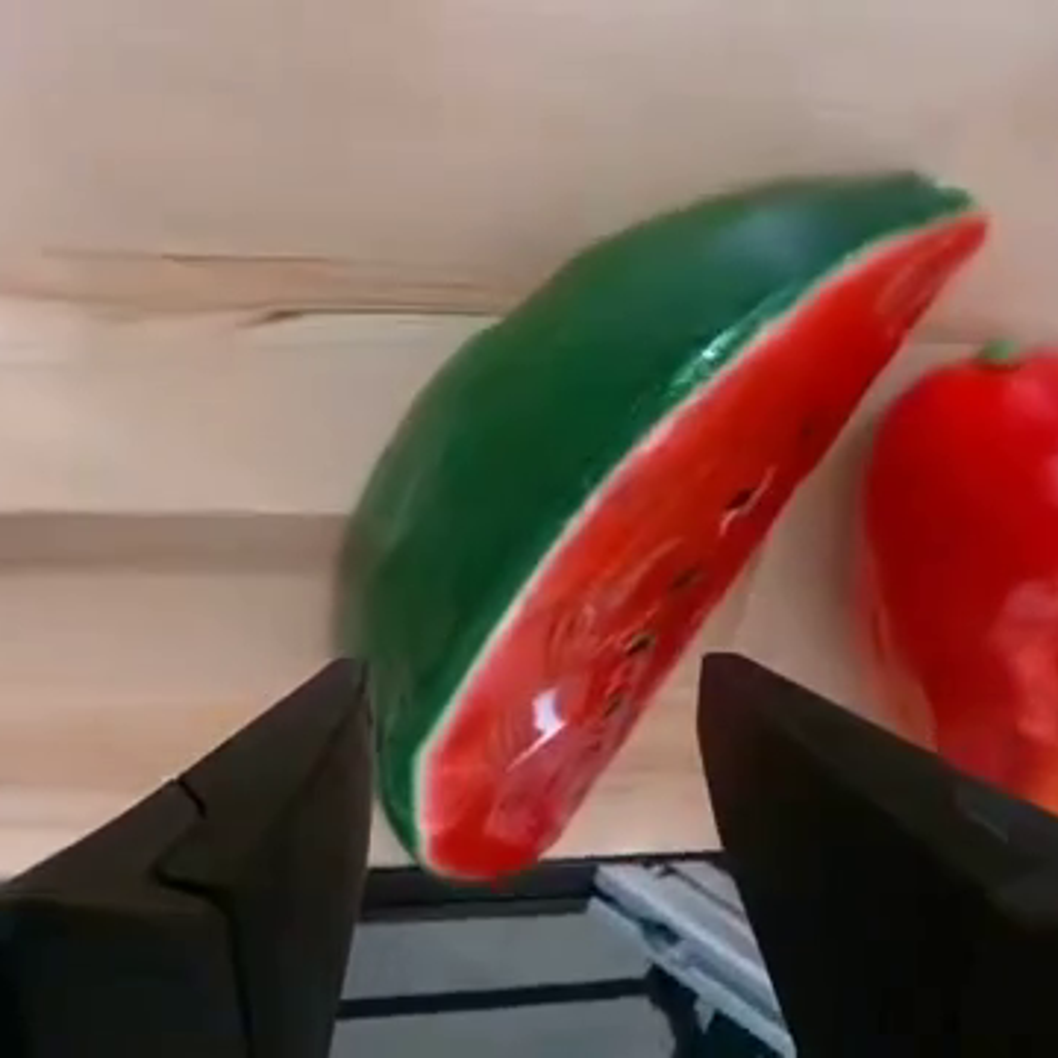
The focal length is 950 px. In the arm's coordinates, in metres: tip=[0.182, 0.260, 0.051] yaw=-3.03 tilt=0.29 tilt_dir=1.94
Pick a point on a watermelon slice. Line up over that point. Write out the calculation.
Watermelon slice: pixel (615, 430)
Spot straight below the gripper: (531, 583)
Error right in the image ≈ 0.010 m
Error up in the image ≈ 0.019 m
Image right, in the arm's axes = (cos(yaw), sin(yaw)) = (cos(-3.03), sin(-3.03)) = (-0.994, -0.111)
Image up, in the arm's axes = (-sin(yaw), cos(yaw)) = (0.111, -0.994)
Move = error right · image right + error up · image up = 0.010 · (-0.994, -0.111) + 0.019 · (0.111, -0.994) = (-0.008, -0.020) m
Goal = tip + move = (0.182, 0.260) + (-0.008, -0.020) = (0.174, 0.240) m
Distance to move = √((-0.008)² + (-0.020)²) = 0.022 m
Lined up to begin with (within 0.02 m)? 0.022 ≥ 0.02, so no
